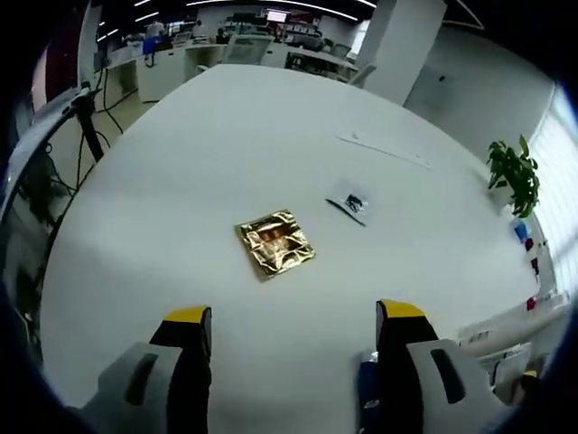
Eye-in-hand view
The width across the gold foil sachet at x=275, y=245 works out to 6.0 cm.
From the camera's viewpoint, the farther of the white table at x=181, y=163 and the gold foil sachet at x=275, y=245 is the white table.
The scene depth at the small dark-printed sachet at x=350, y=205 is 24.1 cm.
